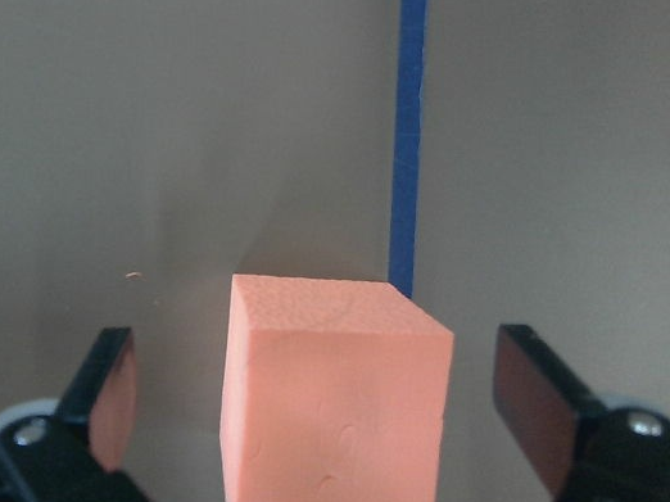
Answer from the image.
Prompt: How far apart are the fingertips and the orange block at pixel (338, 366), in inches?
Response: 0.4 inches

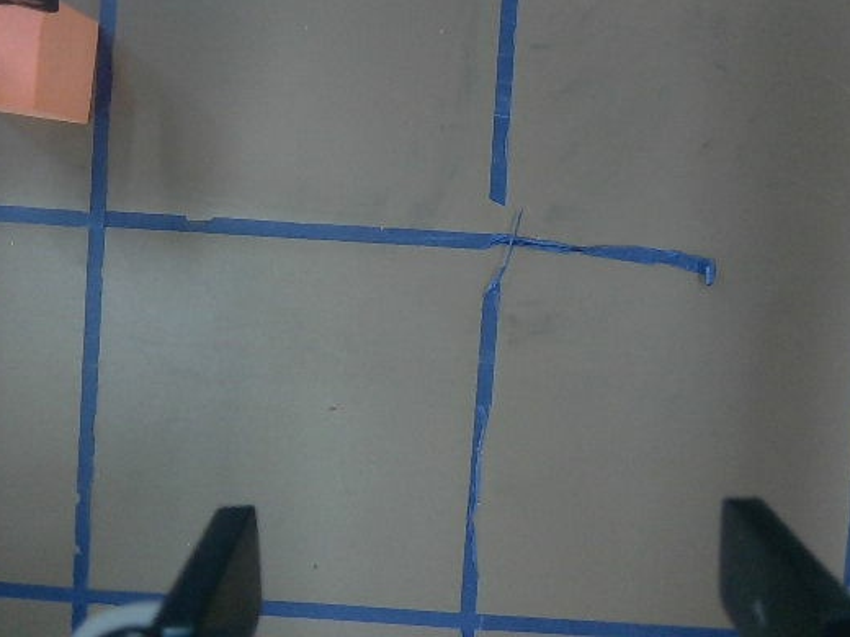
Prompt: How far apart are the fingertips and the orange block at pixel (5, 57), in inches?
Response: 14.5 inches

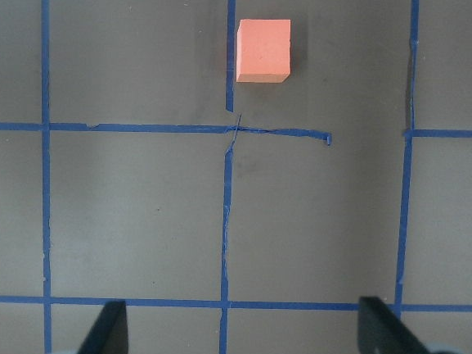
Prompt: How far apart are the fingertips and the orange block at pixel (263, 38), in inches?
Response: 13.4 inches

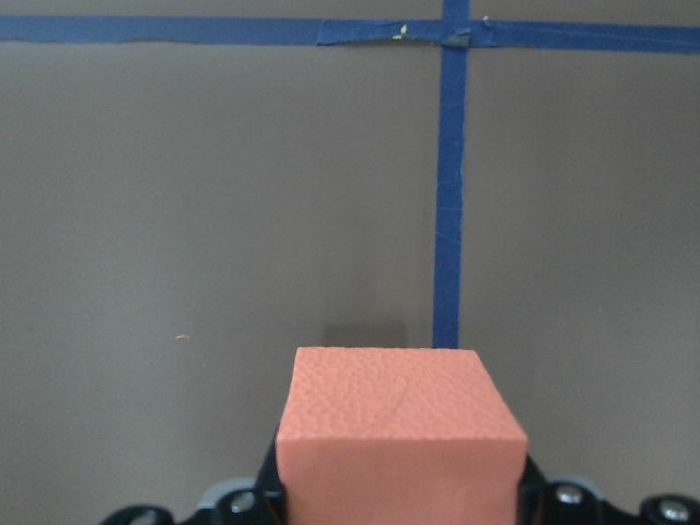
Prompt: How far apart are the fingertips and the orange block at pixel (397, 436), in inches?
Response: 1.8 inches

